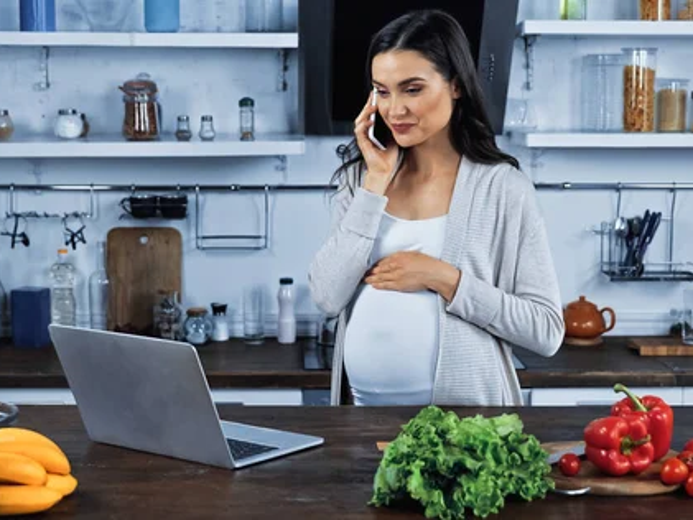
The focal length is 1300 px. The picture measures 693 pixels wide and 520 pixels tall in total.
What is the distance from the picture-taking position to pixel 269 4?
4.19 meters

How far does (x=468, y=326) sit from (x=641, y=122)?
1789 millimetres

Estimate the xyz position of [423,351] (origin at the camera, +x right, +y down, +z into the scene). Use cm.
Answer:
(16, 18, 262)

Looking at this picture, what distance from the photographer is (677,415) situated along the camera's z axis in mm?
2442

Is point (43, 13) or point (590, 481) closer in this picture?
point (590, 481)

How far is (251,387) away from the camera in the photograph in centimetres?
376

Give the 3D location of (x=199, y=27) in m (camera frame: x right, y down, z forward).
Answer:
(-0.48, -0.77, 4.28)

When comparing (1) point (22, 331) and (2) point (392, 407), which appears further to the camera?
(1) point (22, 331)

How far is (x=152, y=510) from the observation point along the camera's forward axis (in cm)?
185

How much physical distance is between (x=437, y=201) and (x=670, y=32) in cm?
167

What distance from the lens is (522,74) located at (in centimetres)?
432

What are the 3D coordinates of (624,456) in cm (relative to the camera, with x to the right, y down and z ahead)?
(42, 30, 196)

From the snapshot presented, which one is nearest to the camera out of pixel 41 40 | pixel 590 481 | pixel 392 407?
pixel 590 481

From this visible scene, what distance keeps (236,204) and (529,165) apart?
990mm

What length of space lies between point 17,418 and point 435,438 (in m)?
0.78

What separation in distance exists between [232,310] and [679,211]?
5.07 ft

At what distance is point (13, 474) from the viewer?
1.81 meters

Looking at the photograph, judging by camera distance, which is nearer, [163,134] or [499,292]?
[499,292]

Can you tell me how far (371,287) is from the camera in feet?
8.65

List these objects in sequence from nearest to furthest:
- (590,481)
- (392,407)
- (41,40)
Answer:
(590,481)
(392,407)
(41,40)

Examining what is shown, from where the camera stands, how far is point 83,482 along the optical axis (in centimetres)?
199

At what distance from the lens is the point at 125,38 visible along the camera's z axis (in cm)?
397

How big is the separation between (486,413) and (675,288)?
221 centimetres
